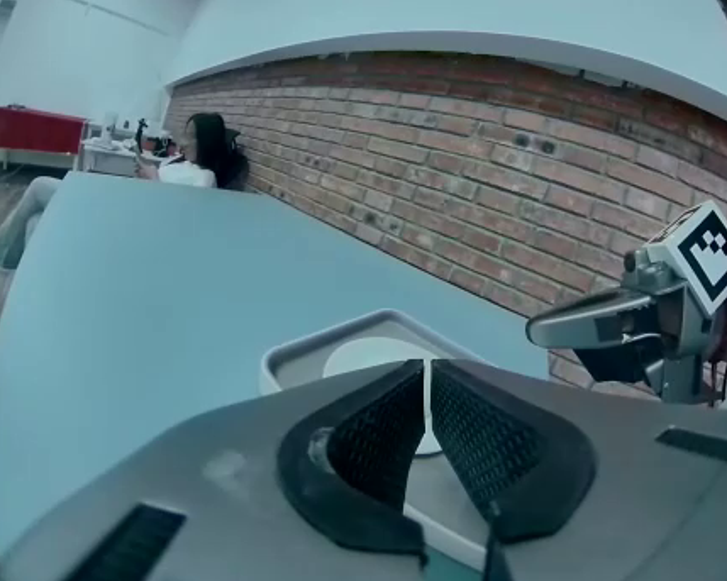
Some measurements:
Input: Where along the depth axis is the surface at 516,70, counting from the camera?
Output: ~45.1 cm
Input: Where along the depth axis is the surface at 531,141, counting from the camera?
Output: ~48.4 cm
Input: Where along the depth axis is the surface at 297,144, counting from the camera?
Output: ~101.3 cm
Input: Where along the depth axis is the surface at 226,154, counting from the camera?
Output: ~118.1 cm
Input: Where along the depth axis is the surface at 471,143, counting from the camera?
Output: ~58.1 cm
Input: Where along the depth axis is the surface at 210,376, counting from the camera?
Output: ~23.4 cm
